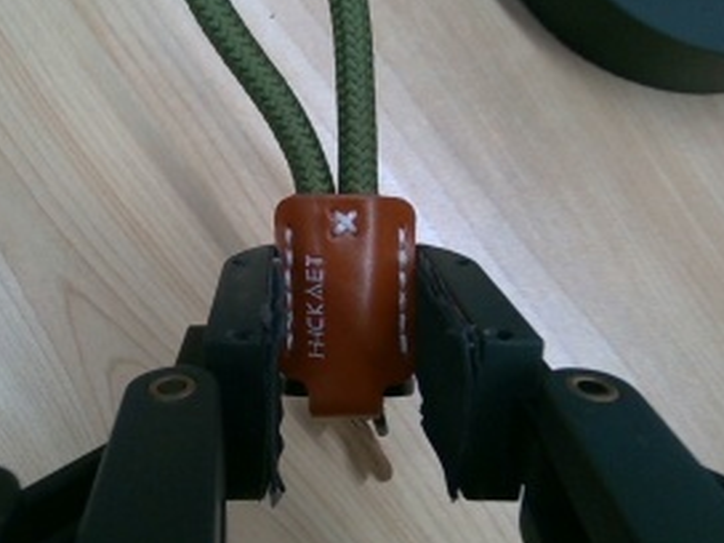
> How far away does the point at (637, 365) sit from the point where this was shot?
Roughly 20.2 centimeters
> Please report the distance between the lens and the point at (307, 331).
Roughly 9.4 centimeters
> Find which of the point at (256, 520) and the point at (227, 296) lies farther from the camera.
The point at (256, 520)
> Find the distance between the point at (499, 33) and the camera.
Roughly 20.3 centimeters
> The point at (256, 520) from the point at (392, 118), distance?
Roughly 14.0 centimeters
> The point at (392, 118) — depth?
Roughly 19.7 centimeters
